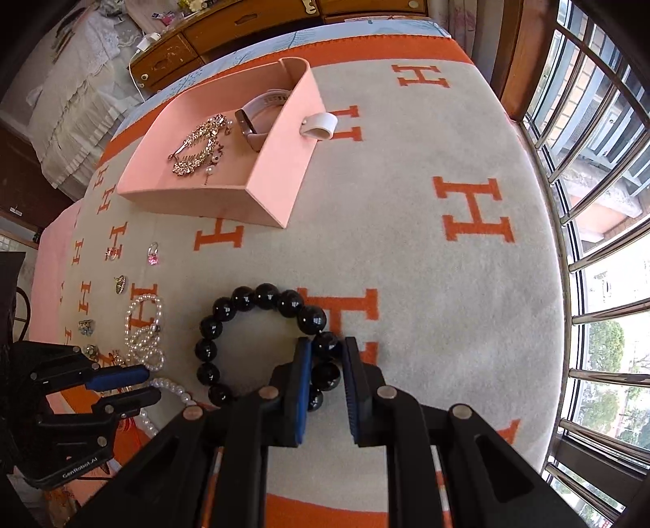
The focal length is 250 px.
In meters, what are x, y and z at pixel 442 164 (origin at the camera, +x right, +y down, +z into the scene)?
(0.076, -0.075, 0.137)

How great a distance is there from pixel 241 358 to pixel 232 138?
184 mm

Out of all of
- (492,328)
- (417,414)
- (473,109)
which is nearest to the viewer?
(417,414)

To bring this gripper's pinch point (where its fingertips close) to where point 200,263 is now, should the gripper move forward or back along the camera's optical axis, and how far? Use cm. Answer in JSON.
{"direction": "forward", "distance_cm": 3.6}

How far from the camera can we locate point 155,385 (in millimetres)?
153

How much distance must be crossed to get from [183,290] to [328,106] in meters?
0.19

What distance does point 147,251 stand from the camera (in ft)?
0.61

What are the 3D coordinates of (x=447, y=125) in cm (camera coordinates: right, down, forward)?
(9.0, -11.5, 14.2)

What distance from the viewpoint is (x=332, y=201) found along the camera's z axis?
14.9 centimetres

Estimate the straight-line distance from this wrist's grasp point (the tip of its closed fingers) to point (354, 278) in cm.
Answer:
4.1

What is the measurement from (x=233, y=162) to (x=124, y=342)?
0.20 m

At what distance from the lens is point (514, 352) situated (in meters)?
0.10

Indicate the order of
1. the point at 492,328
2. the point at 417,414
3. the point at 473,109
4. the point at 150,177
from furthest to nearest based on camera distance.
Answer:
the point at 150,177
the point at 473,109
the point at 492,328
the point at 417,414

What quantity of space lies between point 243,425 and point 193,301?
128 mm

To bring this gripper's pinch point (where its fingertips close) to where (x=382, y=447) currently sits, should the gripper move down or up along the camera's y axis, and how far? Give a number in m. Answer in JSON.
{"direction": "down", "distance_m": 0.055}

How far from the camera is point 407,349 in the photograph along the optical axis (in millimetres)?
121

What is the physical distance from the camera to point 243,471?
0.137 feet

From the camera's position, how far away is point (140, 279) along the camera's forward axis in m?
0.18

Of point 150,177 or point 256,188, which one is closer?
point 256,188

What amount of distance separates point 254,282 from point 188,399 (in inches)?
3.94

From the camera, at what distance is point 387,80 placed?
0.16 metres

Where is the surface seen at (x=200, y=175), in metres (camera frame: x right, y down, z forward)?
(-0.110, -0.092, 0.185)

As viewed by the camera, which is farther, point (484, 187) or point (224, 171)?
point (224, 171)

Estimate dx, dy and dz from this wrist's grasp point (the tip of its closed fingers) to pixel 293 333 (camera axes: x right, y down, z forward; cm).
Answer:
(-1.9, -0.6, 0.8)

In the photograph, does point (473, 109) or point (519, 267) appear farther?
point (473, 109)

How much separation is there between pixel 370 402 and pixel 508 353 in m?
0.09

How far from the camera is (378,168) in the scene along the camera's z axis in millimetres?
147
